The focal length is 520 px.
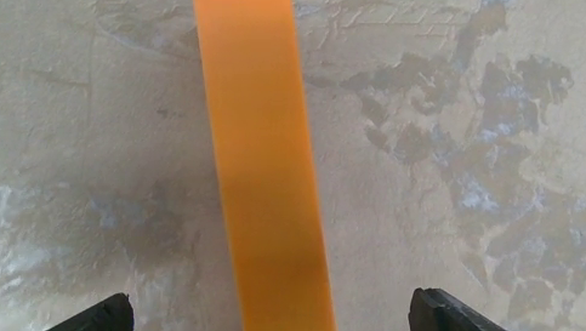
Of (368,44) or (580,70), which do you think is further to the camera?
(580,70)

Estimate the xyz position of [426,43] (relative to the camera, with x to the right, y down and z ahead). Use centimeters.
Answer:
(6.3, -5.7, 24.9)

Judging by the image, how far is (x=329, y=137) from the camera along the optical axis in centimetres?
23.0

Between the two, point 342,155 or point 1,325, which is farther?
point 342,155

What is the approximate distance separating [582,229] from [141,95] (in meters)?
0.235

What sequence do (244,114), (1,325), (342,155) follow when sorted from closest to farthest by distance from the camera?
(244,114) → (1,325) → (342,155)

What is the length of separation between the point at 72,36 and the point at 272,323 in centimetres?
12.8

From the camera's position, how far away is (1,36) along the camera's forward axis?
191 mm

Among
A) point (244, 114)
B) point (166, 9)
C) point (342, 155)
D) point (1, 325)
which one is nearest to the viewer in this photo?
point (244, 114)

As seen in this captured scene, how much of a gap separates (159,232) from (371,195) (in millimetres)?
94

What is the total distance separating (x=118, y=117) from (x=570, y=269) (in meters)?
0.239

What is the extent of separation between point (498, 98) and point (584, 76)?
0.060 metres

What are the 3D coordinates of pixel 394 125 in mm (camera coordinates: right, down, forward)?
(47, -18, 241)

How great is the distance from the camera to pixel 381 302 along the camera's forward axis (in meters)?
0.234

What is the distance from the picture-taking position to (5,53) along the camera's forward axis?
19.1cm

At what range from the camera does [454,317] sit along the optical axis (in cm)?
12.4

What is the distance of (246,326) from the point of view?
163 mm

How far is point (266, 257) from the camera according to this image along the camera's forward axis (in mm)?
164

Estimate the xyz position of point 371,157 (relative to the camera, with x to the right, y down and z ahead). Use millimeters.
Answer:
(36, -3, 236)

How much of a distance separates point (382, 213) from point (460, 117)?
63 mm

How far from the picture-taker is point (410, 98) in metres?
0.244

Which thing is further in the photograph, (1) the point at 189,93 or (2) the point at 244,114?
(1) the point at 189,93

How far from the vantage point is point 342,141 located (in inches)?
9.13
